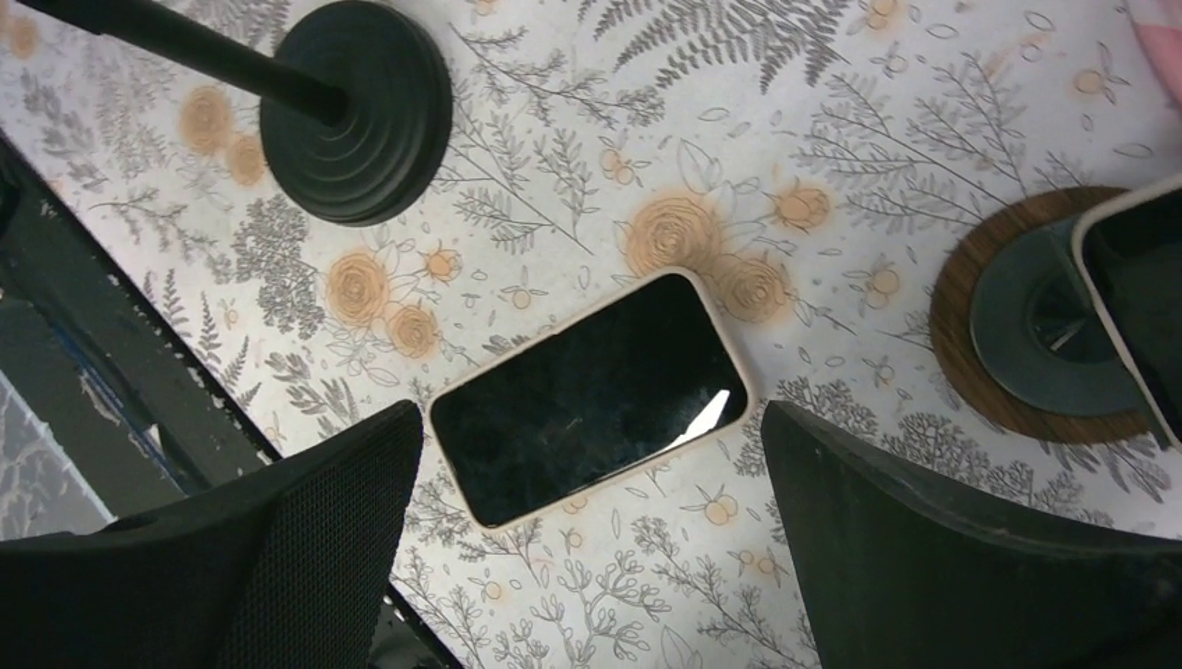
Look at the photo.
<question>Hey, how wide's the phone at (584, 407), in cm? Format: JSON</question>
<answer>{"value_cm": 7.0}</answer>
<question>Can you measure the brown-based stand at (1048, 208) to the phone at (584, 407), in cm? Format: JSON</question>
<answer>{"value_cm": 19.6}</answer>
